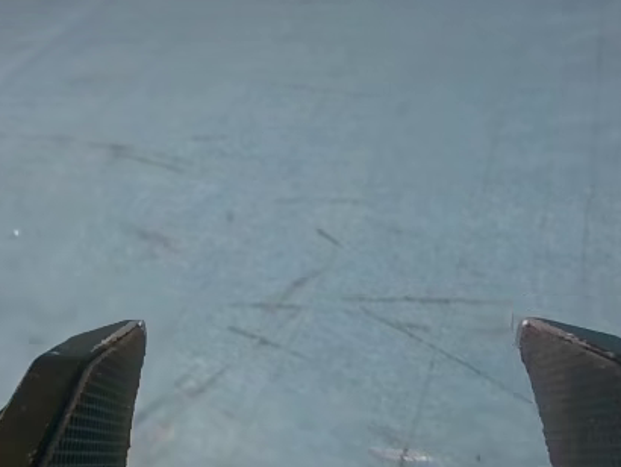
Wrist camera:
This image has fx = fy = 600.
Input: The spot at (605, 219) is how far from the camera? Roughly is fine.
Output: 18 centimeters or so.
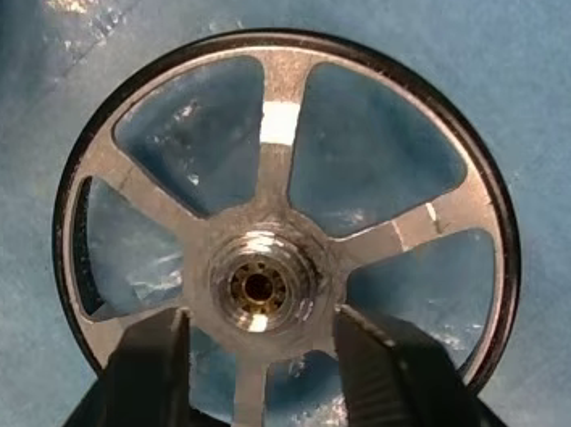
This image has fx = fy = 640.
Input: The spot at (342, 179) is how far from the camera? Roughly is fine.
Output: 13 centimeters or so.
